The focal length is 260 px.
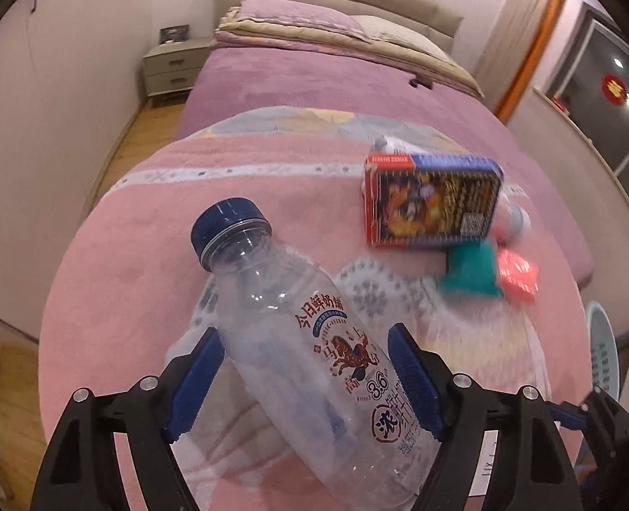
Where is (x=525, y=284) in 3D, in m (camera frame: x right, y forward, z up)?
(0.169, 0.157, -0.021)

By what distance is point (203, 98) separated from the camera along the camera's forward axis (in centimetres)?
59.2

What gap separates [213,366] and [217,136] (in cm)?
19.1

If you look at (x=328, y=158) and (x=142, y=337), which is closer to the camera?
(x=142, y=337)

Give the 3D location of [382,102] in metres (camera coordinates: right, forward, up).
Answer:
(0.230, 0.745, 0.513)

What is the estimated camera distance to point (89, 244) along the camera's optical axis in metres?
0.128

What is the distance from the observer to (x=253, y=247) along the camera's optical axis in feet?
0.347

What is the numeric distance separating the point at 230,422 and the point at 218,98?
2.474 feet

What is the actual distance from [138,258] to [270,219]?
0.290ft

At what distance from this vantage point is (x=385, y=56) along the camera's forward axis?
1.062 m

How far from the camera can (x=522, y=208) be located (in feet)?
0.807

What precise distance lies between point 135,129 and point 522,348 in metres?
1.894

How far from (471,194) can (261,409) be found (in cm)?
16.6

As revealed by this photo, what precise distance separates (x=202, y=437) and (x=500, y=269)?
0.231 m

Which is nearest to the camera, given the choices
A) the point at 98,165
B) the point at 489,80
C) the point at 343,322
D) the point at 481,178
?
the point at 343,322

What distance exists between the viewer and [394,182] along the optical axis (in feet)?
0.451

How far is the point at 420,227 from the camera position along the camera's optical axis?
0.153 metres

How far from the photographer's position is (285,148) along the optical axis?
204 mm

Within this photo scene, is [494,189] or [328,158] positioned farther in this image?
[328,158]

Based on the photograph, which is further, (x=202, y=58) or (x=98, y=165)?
(x=202, y=58)

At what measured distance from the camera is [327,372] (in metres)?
0.092

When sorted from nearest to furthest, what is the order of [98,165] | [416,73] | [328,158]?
[328,158] → [98,165] → [416,73]

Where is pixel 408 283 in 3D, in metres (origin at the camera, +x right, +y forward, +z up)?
(0.062, 0.164, -0.018)
